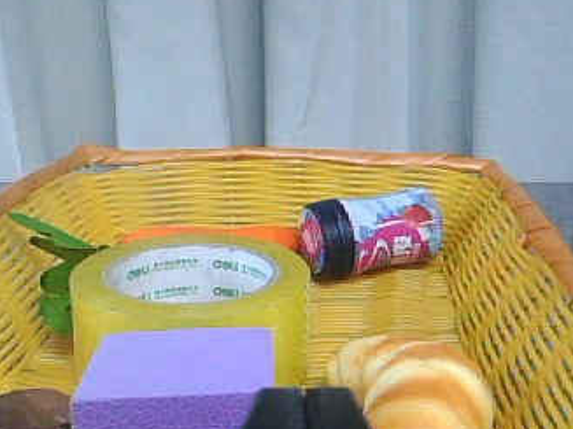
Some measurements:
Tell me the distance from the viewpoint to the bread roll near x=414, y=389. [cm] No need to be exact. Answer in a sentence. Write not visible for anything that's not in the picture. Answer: In camera coordinates, the bread roll near x=414, y=389 has a depth of 30 centimeters.
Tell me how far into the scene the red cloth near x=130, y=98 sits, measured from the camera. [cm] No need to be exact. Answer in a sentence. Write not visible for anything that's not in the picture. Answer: not visible
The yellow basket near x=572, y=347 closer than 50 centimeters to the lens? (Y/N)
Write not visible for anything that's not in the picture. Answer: Y
